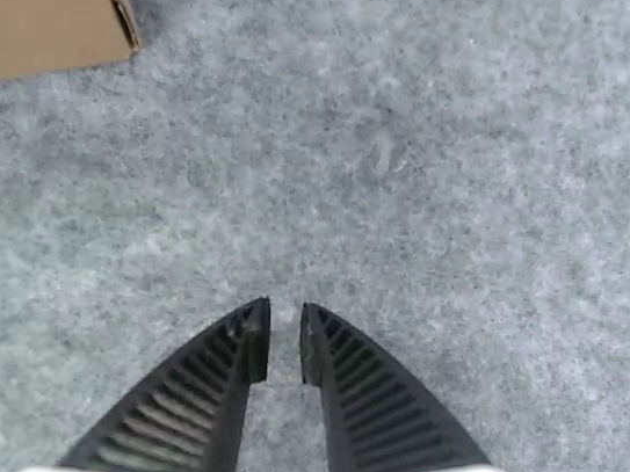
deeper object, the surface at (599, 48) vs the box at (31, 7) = the surface at (599, 48)
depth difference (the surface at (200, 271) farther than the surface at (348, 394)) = 0.094 m
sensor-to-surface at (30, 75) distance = 0.192 m
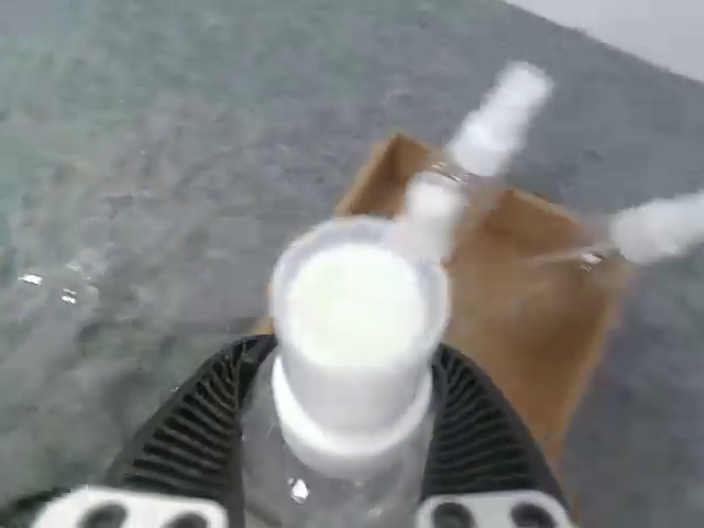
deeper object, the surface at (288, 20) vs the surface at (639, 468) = the surface at (288, 20)
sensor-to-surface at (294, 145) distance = 0.411 m
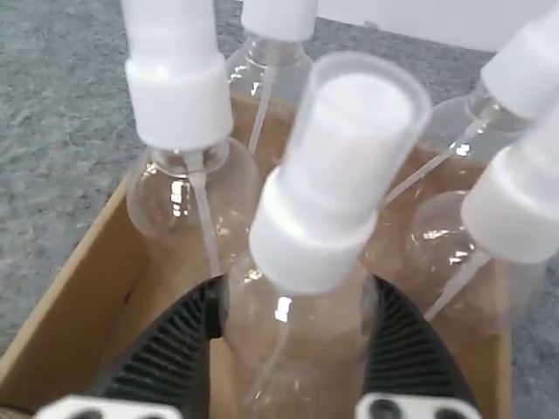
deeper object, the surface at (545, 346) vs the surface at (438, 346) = the surface at (545, 346)
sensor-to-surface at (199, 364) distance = 0.094 m
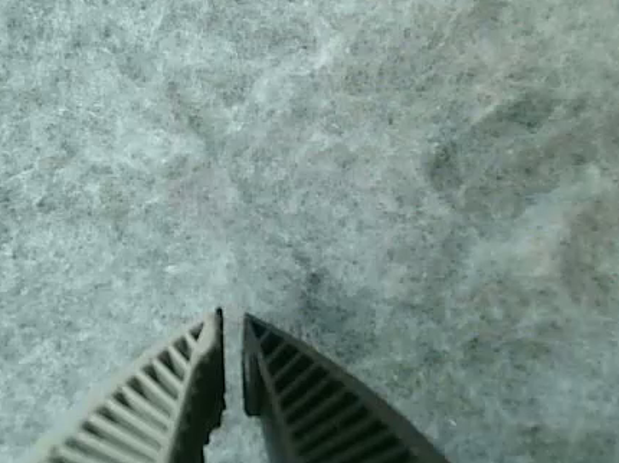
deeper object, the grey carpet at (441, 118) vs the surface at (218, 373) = the grey carpet at (441, 118)
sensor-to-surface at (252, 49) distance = 0.204 m
